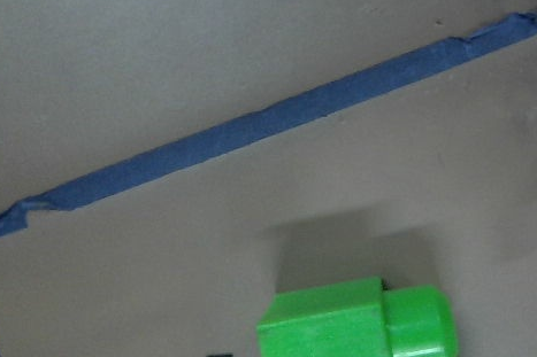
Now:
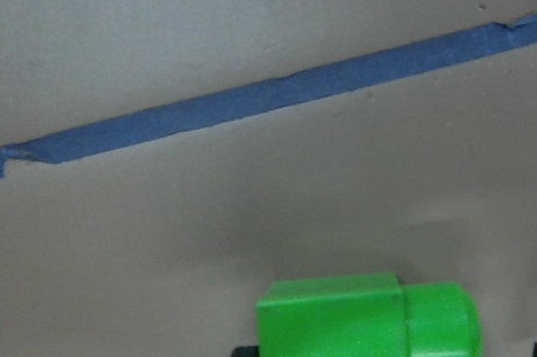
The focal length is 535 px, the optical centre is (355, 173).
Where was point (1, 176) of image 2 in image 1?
[25, 226]
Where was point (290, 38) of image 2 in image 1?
[262, 73]
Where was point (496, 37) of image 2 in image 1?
[454, 50]
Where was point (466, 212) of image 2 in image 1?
[440, 217]
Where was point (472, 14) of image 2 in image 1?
[428, 31]
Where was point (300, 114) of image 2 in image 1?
[280, 142]
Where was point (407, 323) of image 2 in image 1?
[388, 328]
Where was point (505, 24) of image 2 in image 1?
[461, 37]
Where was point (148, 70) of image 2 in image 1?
[139, 117]
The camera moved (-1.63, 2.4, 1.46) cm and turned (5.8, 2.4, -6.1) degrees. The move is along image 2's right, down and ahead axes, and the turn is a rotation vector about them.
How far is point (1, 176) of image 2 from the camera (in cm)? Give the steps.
In image 1: (25, 226)
Lens distortion: small
With the camera's turn undone = (25, 226) rotated by (-5.8, -2.4, 6.1) degrees = (-18, 245)
Shift in y = 245 − 176 = 69 px
Pixels from centre = 245 − 173 = 72 px
Depth = (focal length × move down − pixels from centre × move ahead) ÷ shift = (535 × 2.4 − 72 × 1.46) ÷ 69 = (1284 − 105.12) ÷ 69 = 1178.88 ÷ 69 = 17.1 cm
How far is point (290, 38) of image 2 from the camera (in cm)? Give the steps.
In image 1: (262, 73)
Lens distortion: small
With the camera's turn undone = (262, 73) rotated by (-5.8, -2.4, 6.1) degrees = (249, 117)
Shift in y = 117 − 38 = 79 px
Pixels from centre = 117 − 173 = -56 px
Depth = (focal length × move down − pixels from centre × move ahead) ÷ shift = (535 × 2.4 − (-56) × 1.46) ÷ 79 = (1284 − (-81.76)) ÷ 79 = 1365.76 ÷ 79 = 17.3 cm
